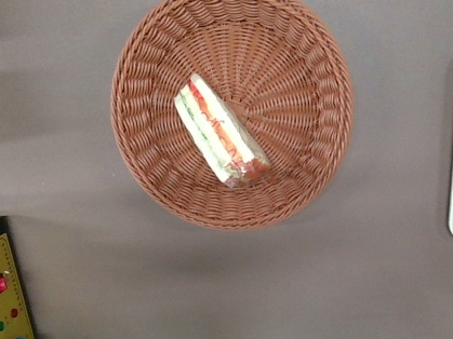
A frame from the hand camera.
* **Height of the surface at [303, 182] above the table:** 4 centimeters
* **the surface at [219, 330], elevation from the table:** 0 centimeters
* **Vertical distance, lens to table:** 58 centimeters
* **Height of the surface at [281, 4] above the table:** 6 centimeters
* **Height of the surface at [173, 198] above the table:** 5 centimeters
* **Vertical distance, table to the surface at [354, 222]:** 0 centimeters
